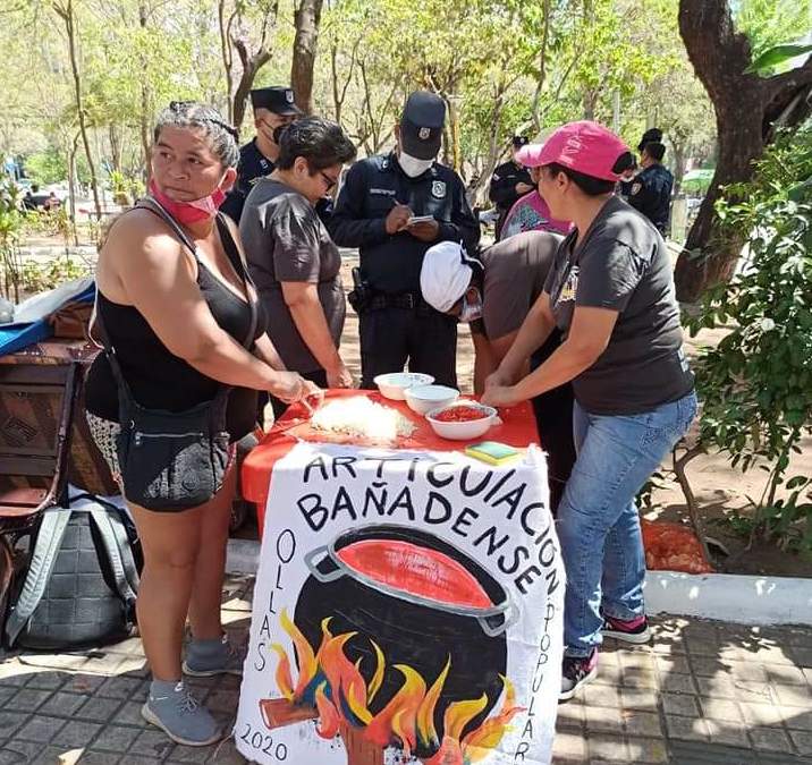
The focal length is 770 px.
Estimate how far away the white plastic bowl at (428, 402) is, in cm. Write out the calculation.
Edges: (409, 408), (457, 389)
Physical size ≈ 16.2 cm
Size in the image = √((457 − 409)² + (408 − 389)²) = 52 px
Depth = focal length × physical size ÷ size in the image = 770 × 16.2 ÷ 52 = 239.9 cm
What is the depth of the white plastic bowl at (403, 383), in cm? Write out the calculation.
Edges: (375, 385), (434, 380)
Physical size ≈ 20.4 cm
Size in the image = √((434 − 375)² + (385 − 380)²) = 59 px
Depth = focal length × physical size ÷ size in the image = 770 × 20.4 ÷ 59 = 266.2 cm
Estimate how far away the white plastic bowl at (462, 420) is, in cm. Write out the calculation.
Edges: (434, 432), (495, 410)
Physical size ≈ 18.5 cm
Size in the image = √((495 − 434)² + (432 − 410)²) = 65 px
Depth = focal length × physical size ÷ size in the image = 770 × 18.5 ÷ 65 = 219.2 cm
